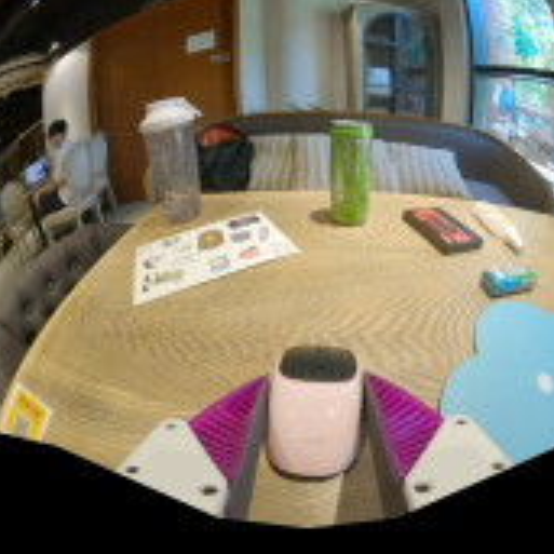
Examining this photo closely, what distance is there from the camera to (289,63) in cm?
215.3

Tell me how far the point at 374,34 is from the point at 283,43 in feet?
2.910

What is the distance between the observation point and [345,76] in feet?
7.187

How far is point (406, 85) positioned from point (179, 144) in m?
2.647

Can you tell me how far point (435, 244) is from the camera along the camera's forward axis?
339mm

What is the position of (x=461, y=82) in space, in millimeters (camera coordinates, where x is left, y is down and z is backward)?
(-1449, -1601, -1505)

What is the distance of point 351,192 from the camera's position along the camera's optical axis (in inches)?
14.83

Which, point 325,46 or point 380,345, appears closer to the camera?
point 380,345

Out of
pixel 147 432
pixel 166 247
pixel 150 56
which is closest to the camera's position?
pixel 147 432

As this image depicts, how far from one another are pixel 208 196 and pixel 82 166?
2.308 meters

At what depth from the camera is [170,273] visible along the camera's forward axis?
1.138 feet

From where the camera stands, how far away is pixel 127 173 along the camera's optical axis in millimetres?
2888

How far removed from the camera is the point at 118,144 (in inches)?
105.65

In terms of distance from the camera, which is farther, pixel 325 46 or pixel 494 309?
pixel 325 46

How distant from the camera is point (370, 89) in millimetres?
1920

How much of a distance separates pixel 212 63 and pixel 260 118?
174.9cm

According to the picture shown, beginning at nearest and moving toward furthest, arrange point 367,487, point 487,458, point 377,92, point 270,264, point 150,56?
1. point 487,458
2. point 367,487
3. point 270,264
4. point 377,92
5. point 150,56

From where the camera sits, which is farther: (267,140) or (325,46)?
(325,46)

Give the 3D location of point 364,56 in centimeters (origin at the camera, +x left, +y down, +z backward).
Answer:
(-68.6, -189.3, -178.6)

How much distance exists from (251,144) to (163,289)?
1.195 m

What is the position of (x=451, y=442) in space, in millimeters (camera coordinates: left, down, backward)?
(-60, 60, -73)

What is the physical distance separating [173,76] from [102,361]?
320.0 centimetres

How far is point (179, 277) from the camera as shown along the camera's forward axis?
1.110ft
